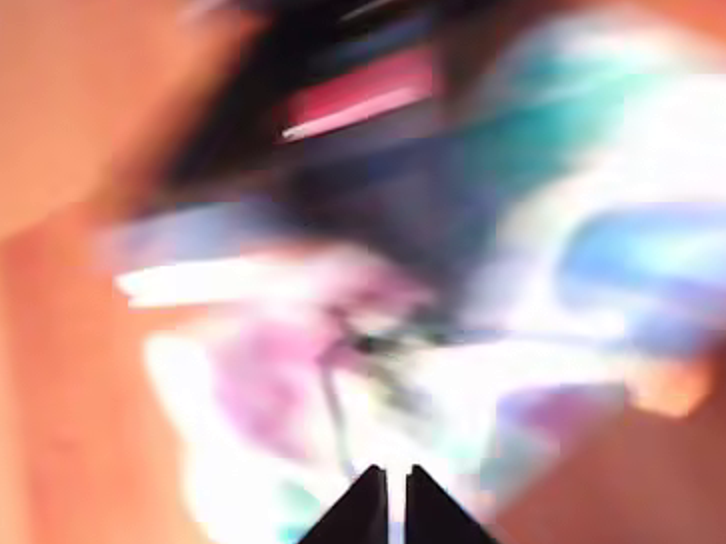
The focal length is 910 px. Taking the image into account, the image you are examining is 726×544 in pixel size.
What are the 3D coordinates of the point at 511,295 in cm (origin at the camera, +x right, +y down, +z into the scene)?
(3.9, 0.6, 23.9)

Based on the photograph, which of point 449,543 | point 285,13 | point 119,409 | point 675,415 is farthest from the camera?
point 119,409

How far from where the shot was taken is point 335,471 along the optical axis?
24.8cm

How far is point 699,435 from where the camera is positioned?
8.37 inches

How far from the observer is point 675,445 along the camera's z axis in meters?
0.21

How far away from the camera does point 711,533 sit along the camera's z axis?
0.21m

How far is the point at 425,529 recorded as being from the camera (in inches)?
4.19

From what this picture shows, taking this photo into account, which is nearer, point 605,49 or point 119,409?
point 605,49

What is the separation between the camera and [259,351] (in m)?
0.27

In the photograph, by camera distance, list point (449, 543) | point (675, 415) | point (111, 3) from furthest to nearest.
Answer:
point (111, 3)
point (675, 415)
point (449, 543)

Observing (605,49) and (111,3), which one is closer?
(605,49)

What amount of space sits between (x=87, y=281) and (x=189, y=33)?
0.294ft

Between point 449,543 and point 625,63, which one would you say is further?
point 625,63

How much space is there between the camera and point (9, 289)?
313mm

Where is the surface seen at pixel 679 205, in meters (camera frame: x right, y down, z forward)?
(0.079, -0.017, 0.228)

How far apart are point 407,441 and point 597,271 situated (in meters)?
0.07

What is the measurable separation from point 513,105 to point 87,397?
0.16 meters

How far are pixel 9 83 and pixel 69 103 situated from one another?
0.03 metres

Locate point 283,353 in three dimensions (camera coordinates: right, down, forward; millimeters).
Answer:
(-23, 24, 264)

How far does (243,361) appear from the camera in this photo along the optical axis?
10.57 inches

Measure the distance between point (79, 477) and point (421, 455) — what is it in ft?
0.37

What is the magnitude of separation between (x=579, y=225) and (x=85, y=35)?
0.19 meters

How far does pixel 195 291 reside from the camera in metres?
0.28
